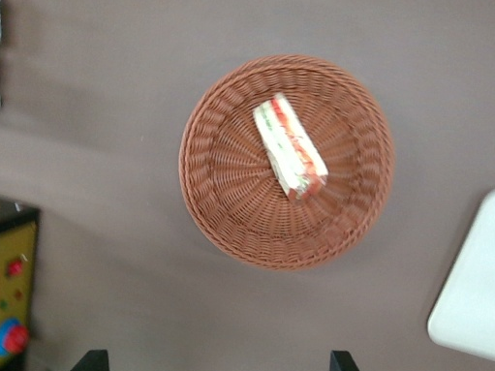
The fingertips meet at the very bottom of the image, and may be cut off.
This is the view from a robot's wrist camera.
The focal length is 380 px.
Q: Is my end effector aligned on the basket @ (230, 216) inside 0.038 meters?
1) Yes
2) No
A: 1)
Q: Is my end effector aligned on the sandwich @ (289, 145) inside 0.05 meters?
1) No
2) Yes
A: 1)
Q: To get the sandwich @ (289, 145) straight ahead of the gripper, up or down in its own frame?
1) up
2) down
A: 1)
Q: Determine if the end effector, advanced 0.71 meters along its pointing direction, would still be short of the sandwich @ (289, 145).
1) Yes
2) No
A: 2)
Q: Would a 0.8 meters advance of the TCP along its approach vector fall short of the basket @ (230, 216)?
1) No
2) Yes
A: 1)
